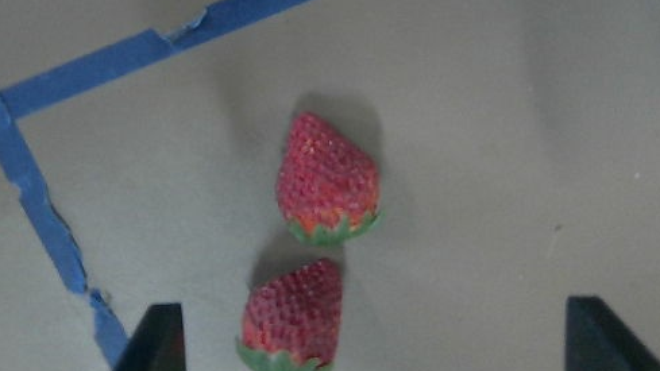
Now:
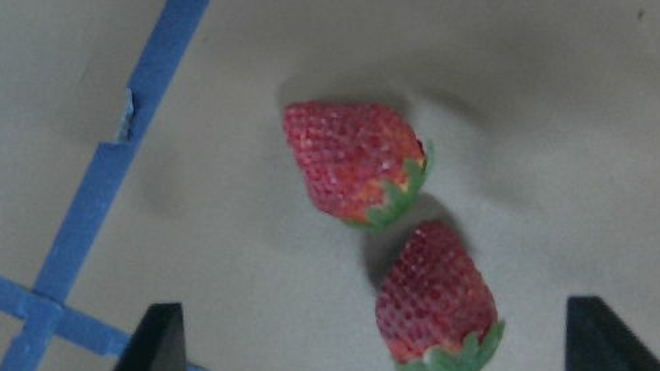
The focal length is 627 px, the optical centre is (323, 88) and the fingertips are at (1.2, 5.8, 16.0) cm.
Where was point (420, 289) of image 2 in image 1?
[302, 304]
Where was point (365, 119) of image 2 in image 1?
[361, 164]
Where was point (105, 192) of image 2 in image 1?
[123, 65]
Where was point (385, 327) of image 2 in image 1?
[256, 313]
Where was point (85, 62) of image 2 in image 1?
out of view
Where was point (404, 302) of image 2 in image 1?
[284, 305]
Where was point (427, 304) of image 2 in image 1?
[301, 317]
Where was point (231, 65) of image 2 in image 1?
[289, 52]
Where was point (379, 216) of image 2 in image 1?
[321, 235]
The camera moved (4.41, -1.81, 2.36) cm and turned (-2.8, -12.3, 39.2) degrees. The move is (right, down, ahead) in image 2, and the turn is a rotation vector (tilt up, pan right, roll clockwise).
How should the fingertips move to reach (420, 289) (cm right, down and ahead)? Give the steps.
In image 1: (302, 304)
Lens distortion: small
With the camera's turn undone = (302, 304) rotated by (2.8, 12.3, -39.2) degrees = (563, 199)
Disparity in x = 563 − 420 = 143 px
Pixels from centre = 563 − 323 = 240 px
Depth = (focal length × move right − pixels from centre × move ahead) ÷ disparity = (627 × 4.41 − 240 × 2.36) ÷ 143 = (2765.07 − 566.4) ÷ 143 = 2198.67 ÷ 143 = 15.4 cm
Right of the camera = (x − centre x) × depth ÷ focal length = (420 − 323) × 15.4 ÷ 627 = 2.4 cm
Down from the camera = (y − centre y) × depth ÷ focal length = (289 − 88) × 15.4 ÷ 627 = 4.9 cm
Offset = (right, down, depth) − fingertips = (2.4, 4.9, 15.4) − (1.2, 5.8, 16.0) = (1.2, -0.9, -0.6) cm
Between the fingers? yes
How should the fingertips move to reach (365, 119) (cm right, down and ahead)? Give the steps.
In image 1: (361, 164)
Lens distortion: small
With the camera's turn undone = (361, 164) rotated by (2.8, 12.3, -39.2) degrees = (521, 50)
Disparity in x = 521 − 365 = 156 px
Pixels from centre = 521 − 323 = 198 px
Depth = (focal length × move right − pixels from centre × move ahead) ÷ disparity = (627 × 4.41 − 198 × 2.36) ÷ 156 = (2765.07 − 467.28) ÷ 156 = 2297.79 ÷ 156 = 14.7 cm
Right of the camera = (x − centre x) × depth ÷ focal length = (365 − 323) × 14.7 ÷ 627 = 1.0 cm
Down from the camera = (y − centre y) × depth ÷ focal length = (119 − 88) × 14.7 ÷ 627 = 0.7 cm
Offset = (right, down, depth) − fingertips = (1.0, 0.7, 14.7) − (1.2, 5.8, 16.0) = (-0.2, -5.1, -1.3) cm
Between the fingers? no
